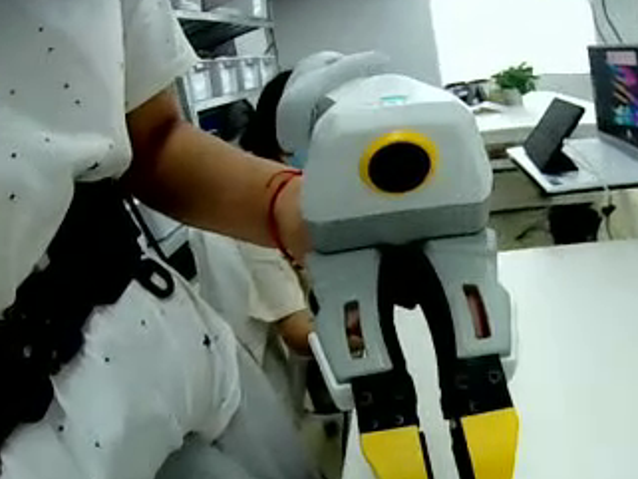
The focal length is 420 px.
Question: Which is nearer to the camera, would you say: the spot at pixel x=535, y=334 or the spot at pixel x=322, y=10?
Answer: the spot at pixel x=535, y=334

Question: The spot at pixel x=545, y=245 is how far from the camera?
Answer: 7.1 ft

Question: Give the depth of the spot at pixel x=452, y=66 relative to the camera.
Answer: 12.6 ft

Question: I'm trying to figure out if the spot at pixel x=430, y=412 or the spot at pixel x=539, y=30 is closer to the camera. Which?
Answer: the spot at pixel x=430, y=412

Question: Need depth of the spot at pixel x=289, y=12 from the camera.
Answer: 13.6 ft

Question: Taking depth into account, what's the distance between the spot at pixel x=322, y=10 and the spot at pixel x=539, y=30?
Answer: 7.0 ft

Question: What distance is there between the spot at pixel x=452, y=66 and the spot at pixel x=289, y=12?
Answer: 6.0 ft

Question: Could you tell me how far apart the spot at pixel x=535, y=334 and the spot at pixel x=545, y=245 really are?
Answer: 6.6 ft

